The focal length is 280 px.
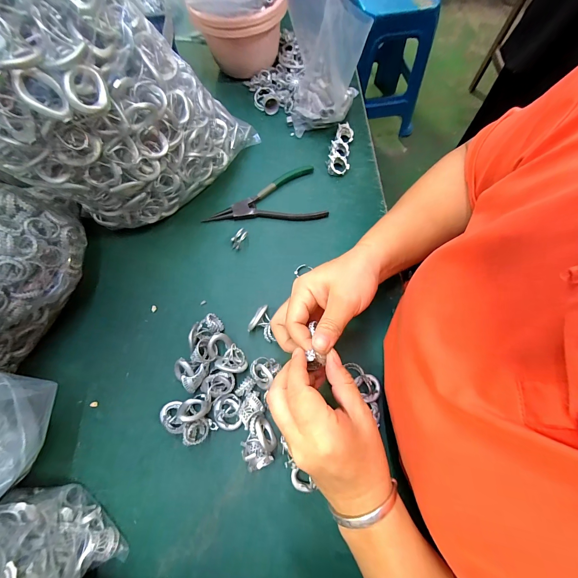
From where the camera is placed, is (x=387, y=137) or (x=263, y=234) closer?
(x=263, y=234)

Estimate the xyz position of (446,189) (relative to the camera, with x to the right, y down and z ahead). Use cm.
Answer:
(16.4, -10.3, 28.7)

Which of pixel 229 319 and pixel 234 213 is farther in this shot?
pixel 234 213

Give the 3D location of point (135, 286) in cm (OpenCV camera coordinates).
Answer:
(-19.6, -0.3, 35.5)

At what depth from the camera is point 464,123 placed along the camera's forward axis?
1384 millimetres

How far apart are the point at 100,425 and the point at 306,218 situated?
13.60 inches

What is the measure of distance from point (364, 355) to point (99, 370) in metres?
0.305

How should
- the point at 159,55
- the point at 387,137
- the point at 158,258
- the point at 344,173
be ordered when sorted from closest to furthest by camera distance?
the point at 159,55 → the point at 158,258 → the point at 344,173 → the point at 387,137

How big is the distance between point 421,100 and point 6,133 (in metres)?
1.483

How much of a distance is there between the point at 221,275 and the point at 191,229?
0.276ft

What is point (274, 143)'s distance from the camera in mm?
435

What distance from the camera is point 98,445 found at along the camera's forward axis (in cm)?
29.1

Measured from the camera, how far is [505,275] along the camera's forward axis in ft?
0.550

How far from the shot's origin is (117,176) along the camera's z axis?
0.268 meters

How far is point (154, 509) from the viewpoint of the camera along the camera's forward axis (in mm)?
269

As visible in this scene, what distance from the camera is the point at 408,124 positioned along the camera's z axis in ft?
4.095

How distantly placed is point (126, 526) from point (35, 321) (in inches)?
9.12

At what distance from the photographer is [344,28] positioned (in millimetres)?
315

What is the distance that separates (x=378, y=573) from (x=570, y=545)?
0.126 meters

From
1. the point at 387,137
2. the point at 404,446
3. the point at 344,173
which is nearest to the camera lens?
the point at 404,446

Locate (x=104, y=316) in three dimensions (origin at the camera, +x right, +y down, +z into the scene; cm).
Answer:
(-22.6, 3.4, 33.8)

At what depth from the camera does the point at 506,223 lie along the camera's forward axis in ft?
0.567

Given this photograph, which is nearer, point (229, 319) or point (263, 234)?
point (229, 319)
